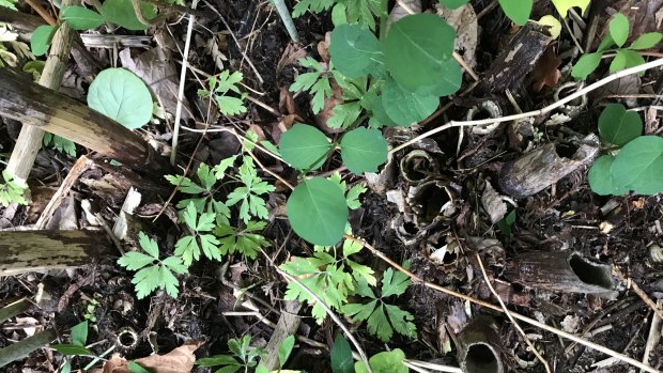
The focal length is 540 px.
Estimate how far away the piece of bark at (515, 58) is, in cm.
37.5
